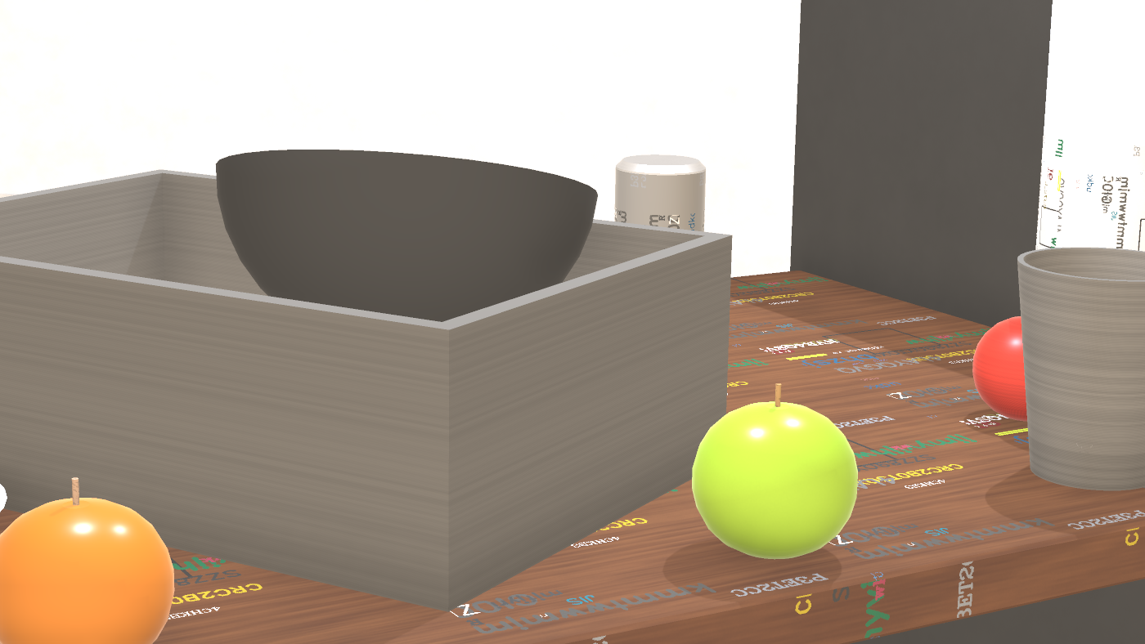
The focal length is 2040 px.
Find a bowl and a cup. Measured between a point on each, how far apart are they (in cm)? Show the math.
Bowl: at (400, 229), depth ≈ 92.5 cm
Cup: at (1084, 365), depth ≈ 100.6 cm
Gap across the image ≈ 33.7 cm
Depth gap = 100.6 - 92.5 = 8.1 cm
Total distance = √(gap across the image² + depth gap²) = √(33.7² + 8.1²) = 34.7 cm
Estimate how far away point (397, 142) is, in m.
3.632
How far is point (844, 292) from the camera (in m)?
1.488
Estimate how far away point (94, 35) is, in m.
3.560
